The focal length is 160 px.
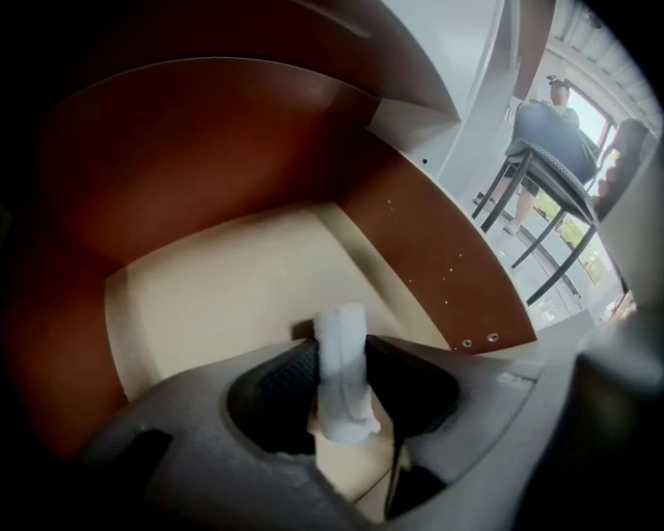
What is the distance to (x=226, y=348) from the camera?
88mm

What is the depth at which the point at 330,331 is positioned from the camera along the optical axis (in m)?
0.094

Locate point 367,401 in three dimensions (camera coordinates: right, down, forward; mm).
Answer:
(21, 92, 84)

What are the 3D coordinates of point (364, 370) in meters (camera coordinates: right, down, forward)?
(0.019, 0.070, 0.091)

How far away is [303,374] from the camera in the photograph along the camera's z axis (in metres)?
0.072

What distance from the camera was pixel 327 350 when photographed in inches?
3.60

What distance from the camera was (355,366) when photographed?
9.0cm

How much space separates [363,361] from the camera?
92 millimetres

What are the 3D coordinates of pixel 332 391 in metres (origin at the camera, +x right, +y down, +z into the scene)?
(-0.002, 0.083, 0.086)

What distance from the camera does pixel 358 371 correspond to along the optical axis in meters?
0.090

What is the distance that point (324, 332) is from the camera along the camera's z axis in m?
0.094

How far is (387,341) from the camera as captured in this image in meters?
0.088
